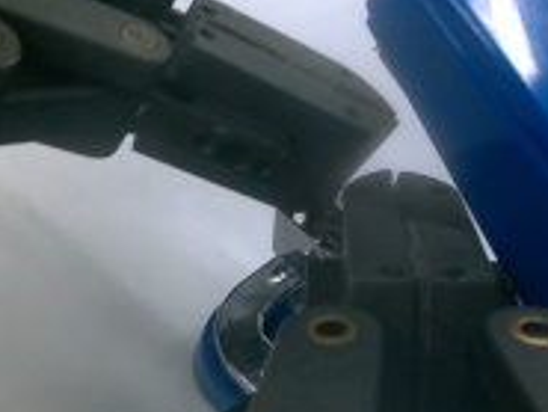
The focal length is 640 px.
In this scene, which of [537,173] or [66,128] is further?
[66,128]

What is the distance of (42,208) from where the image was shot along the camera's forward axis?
17.4 centimetres

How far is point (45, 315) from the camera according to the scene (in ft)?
0.501

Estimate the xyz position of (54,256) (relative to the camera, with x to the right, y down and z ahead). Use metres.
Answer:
(-0.053, 0.012, 0.164)

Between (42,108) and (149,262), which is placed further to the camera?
(149,262)

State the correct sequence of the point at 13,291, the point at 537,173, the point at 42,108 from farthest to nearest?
the point at 13,291 > the point at 42,108 > the point at 537,173

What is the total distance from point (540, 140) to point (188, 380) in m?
0.099

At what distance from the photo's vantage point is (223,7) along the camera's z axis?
108 mm

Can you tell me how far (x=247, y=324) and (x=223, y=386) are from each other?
0.013 meters

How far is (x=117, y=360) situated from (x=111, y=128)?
0.216 ft

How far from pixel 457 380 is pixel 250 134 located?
2.01 inches

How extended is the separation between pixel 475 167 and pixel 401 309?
0.73 inches

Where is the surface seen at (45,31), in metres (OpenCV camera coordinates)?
(-0.029, -0.023, 0.085)

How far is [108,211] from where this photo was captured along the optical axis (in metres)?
0.174

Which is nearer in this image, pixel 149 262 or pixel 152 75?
pixel 152 75

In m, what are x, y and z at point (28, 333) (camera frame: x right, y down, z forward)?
(-0.054, 0.028, 0.150)

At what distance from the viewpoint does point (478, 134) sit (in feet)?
0.231

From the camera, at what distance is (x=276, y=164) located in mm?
102

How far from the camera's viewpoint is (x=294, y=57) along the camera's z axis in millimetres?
103

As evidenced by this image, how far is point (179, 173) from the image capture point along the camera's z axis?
0.184m

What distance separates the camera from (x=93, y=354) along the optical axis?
0.479ft

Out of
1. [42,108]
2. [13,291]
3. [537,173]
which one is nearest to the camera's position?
[537,173]
